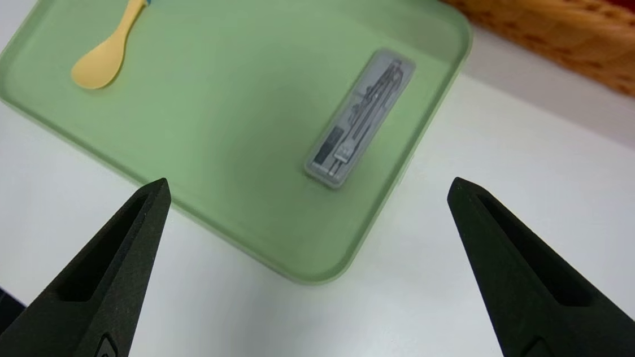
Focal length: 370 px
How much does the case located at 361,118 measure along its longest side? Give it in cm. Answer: Somewhere around 13.6 cm.
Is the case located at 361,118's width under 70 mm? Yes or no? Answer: Yes.
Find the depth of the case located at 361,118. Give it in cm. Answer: It's roughly 30.7 cm from the lens.
